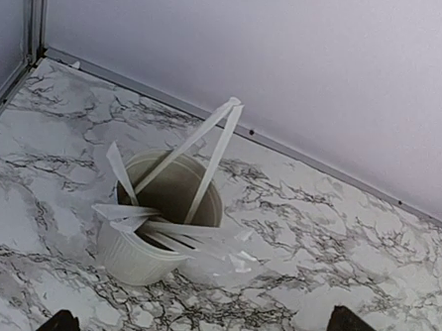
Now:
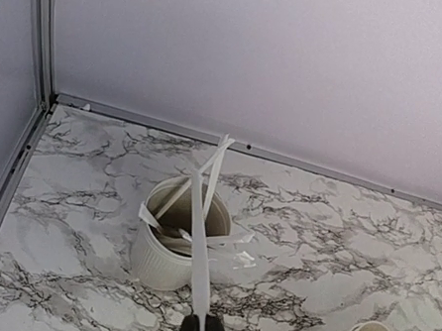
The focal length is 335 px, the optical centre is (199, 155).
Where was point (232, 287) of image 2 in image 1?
[214, 290]
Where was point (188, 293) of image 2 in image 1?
[162, 291]
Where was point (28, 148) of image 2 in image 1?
[4, 102]
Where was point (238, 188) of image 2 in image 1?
[234, 176]
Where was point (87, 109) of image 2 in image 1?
[76, 67]
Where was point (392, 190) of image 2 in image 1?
[400, 202]
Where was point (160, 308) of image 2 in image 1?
[125, 305]
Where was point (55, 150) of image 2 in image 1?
[31, 106]
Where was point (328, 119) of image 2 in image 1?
[344, 112]
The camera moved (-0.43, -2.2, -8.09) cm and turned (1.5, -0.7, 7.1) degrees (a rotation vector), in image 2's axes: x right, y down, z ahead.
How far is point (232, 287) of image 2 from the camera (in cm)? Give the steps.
Same point in image 1: (214, 290)
Lens distortion: too large to triangulate
Depth ≈ 49.9 cm
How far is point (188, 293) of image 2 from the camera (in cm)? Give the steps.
Same point in image 1: (162, 291)
Lens distortion: too large to triangulate
Depth ≈ 47.2 cm
